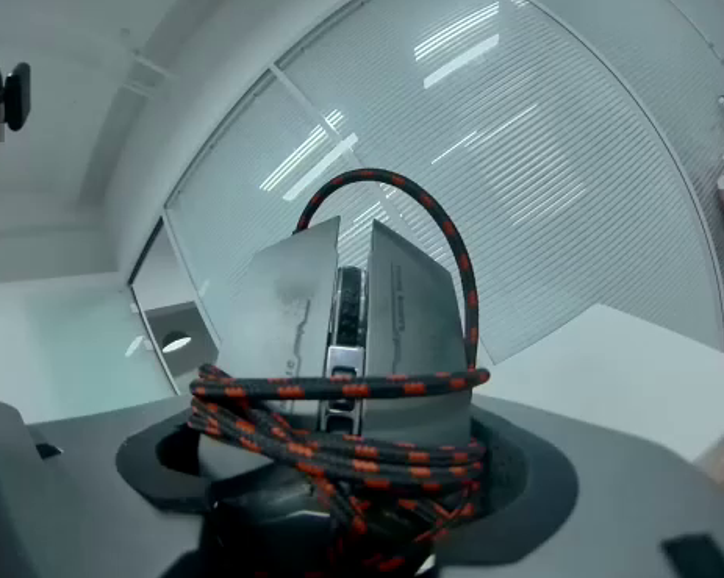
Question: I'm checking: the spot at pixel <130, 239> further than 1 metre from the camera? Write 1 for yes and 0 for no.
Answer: 1

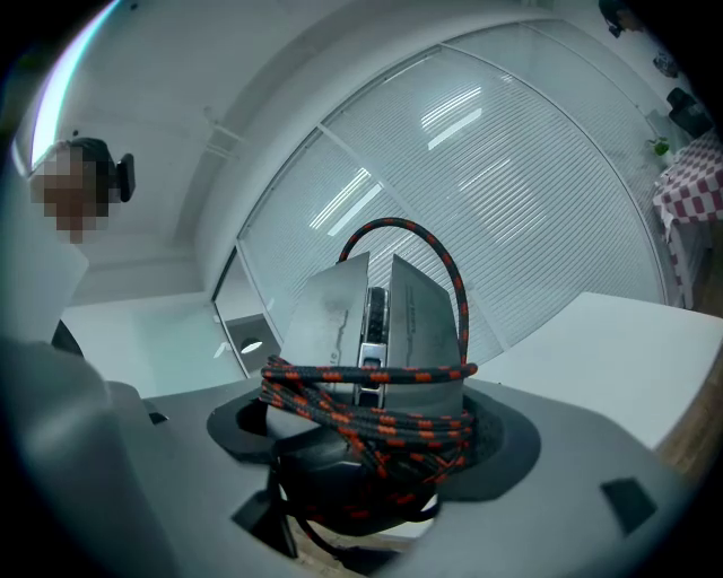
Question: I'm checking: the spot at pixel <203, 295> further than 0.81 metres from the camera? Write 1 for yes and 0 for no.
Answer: 1

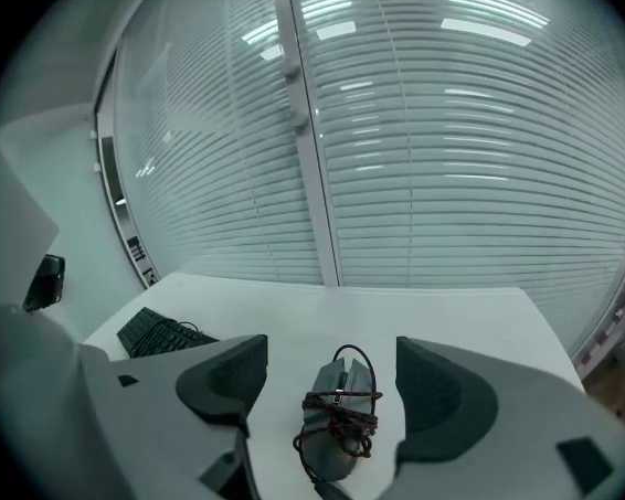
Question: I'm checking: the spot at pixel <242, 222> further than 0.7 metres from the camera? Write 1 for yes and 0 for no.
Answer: 0

